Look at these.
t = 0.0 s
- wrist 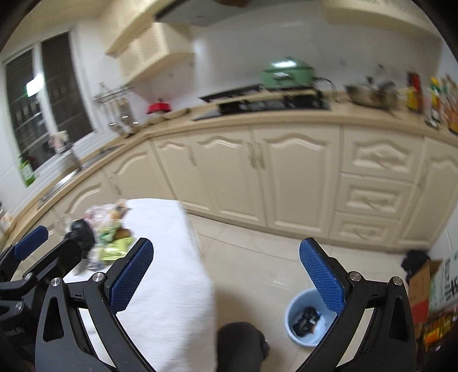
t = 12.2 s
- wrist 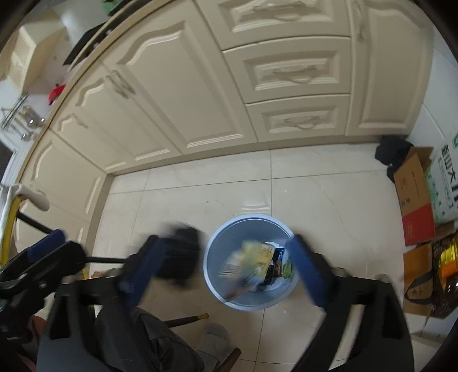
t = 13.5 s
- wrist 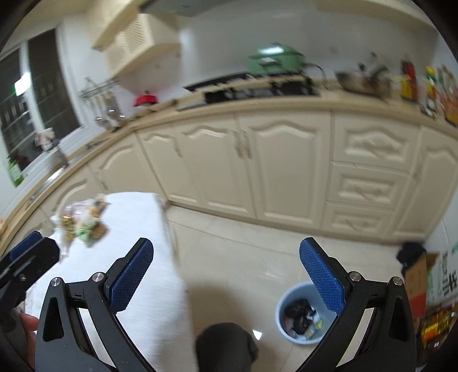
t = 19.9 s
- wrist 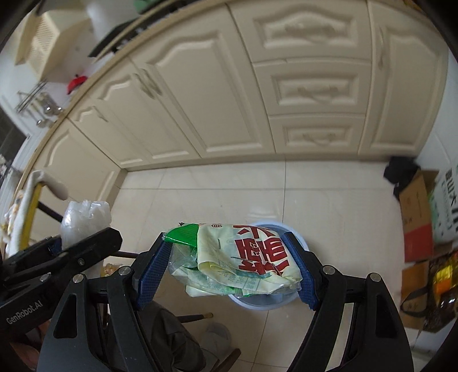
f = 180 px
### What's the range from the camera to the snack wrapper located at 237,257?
About 84 mm.

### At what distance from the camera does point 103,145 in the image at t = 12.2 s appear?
Roughly 884 mm.

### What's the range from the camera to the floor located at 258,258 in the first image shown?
Roughly 1024 mm from the viewpoint.

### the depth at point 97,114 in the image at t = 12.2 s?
About 649 mm from the camera.

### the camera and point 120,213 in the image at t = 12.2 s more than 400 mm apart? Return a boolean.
true

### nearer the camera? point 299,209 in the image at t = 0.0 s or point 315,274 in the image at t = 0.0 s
Point 315,274 in the image at t = 0.0 s is closer to the camera.

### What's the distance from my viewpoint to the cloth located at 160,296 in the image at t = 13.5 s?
Somewhere near 194 mm.

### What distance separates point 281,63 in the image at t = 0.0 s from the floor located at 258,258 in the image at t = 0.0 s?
Best guess: 1069 mm.

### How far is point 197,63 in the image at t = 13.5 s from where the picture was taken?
The camera is 1140 mm from point 197,63 in the image at t = 13.5 s.

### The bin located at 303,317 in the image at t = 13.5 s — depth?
Depth: 549 mm.

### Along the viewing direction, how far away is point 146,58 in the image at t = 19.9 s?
About 463 mm from the camera.

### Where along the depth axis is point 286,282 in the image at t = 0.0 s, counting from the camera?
Looks like 834 mm.

